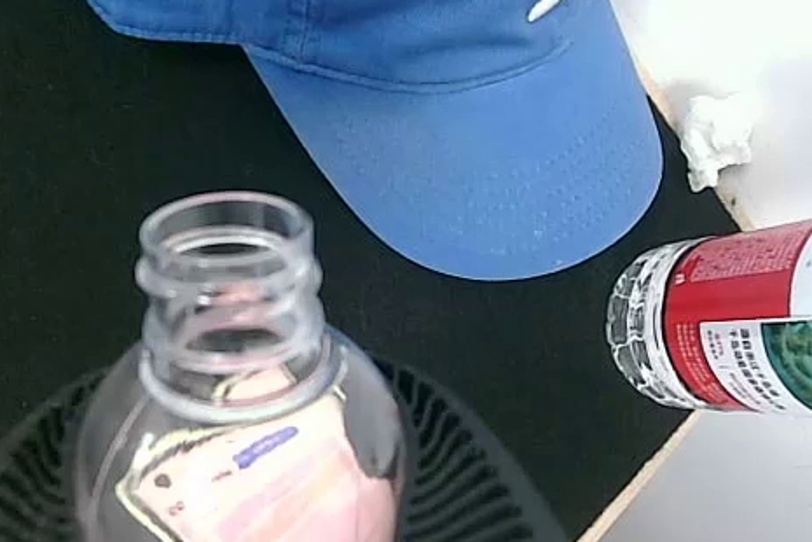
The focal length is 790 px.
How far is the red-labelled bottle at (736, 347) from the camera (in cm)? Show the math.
Real size ~ 5.6 cm
Opposite edges: (736, 235), (736, 411)
Size in pixels = 411 - 235 = 176 px
Depth = focal length * real size / size in pixels = 790 * 5.6 / 176 = 25.1 cm
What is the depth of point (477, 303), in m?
0.278
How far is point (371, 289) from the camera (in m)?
0.267
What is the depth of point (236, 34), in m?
0.231
